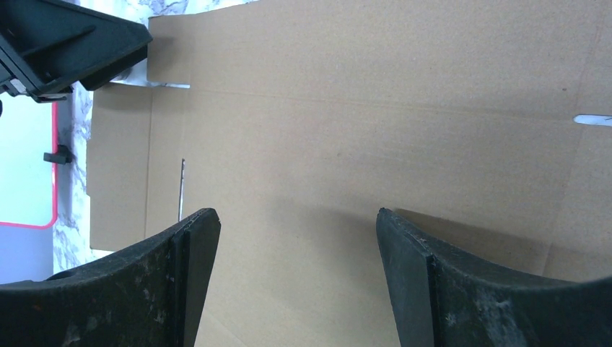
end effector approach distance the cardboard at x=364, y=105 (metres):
0.048
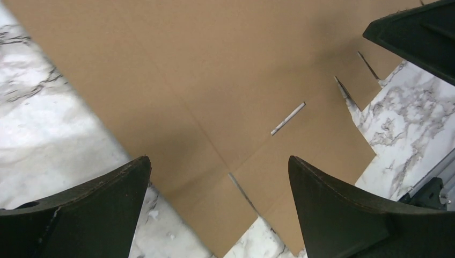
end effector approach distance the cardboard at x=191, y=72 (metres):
0.091
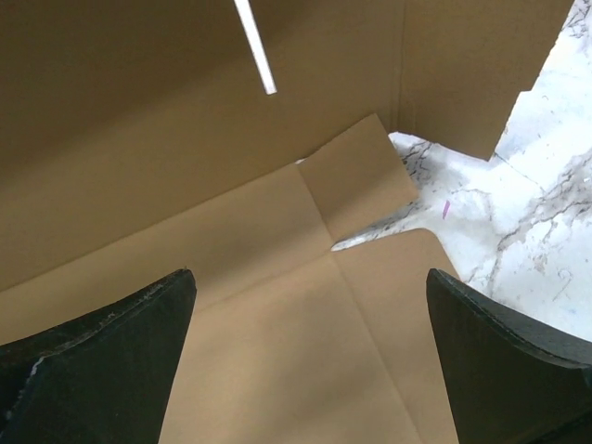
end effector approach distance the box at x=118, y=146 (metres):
0.062
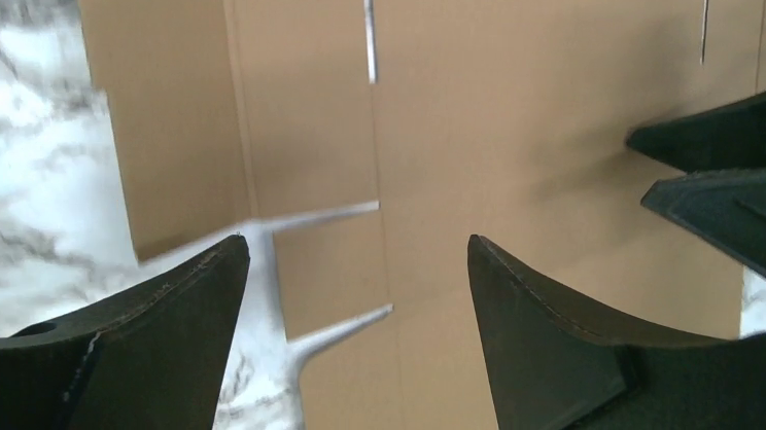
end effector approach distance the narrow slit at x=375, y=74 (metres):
0.101
